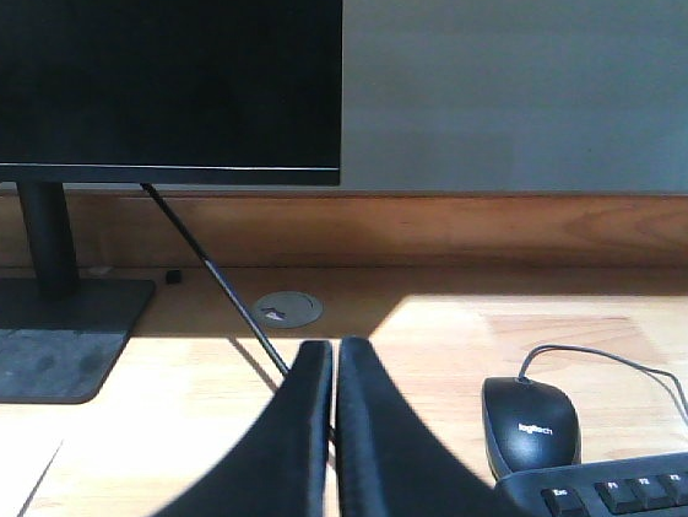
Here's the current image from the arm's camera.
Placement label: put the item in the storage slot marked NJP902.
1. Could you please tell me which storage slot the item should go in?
Slot NJP902
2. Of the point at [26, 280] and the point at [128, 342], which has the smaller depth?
the point at [128, 342]
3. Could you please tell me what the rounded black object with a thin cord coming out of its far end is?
It is a corded computer mouse.
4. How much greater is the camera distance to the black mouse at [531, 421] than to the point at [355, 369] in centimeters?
31 cm
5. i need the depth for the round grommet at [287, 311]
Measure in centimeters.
58 cm
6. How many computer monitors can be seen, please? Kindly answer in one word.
One
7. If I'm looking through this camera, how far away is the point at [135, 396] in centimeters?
46 cm
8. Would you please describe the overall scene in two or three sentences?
A light wooden desk is partly lit by bright light, with a black monitor on a stand at the left and a mouse and part of a keyboard at the right. A dark cable runs down from behind the monitor, passing a round fitting set into the desk. Dark gripper fingers reach in from the bottom of the view.
